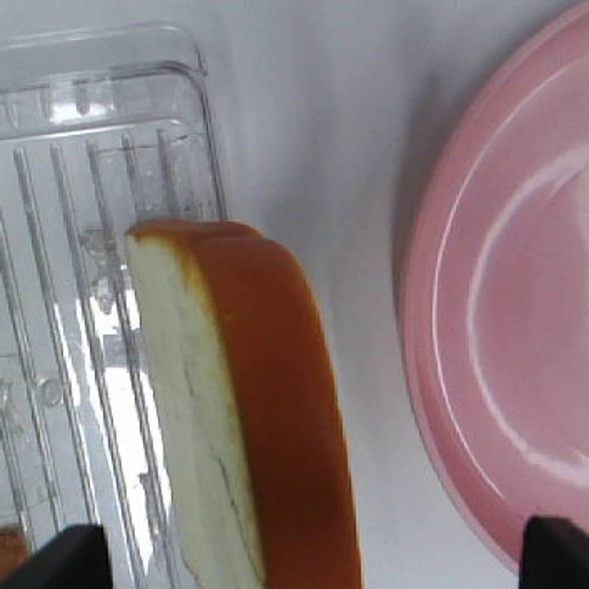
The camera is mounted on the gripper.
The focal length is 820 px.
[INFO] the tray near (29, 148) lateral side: left
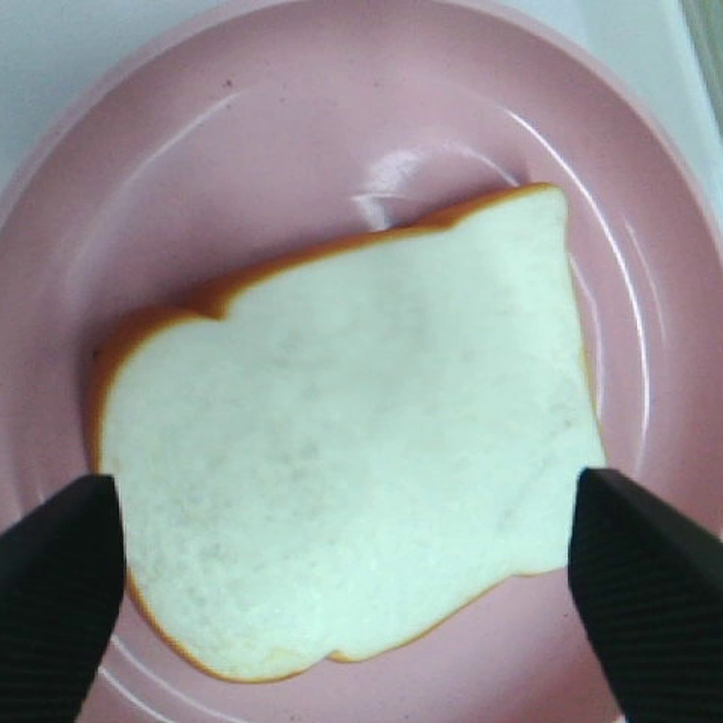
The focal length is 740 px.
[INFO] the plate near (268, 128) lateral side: left
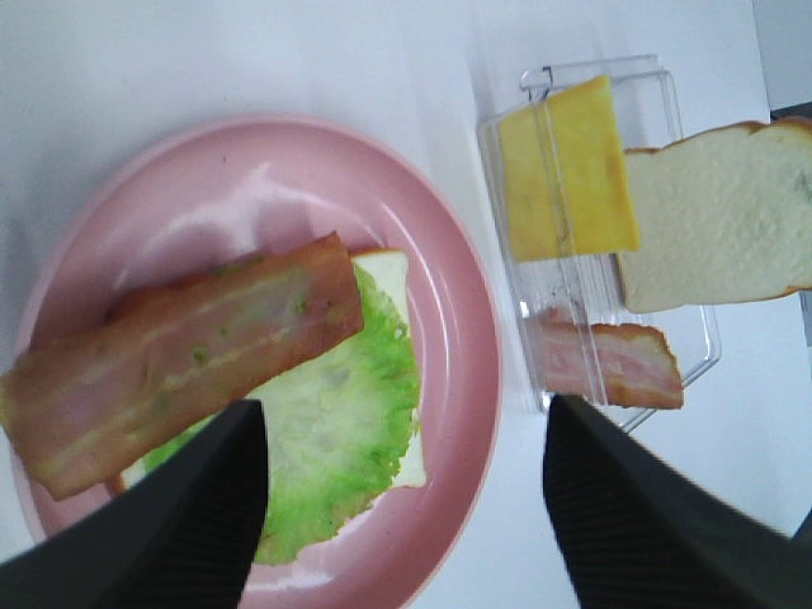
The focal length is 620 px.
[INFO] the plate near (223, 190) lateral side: left
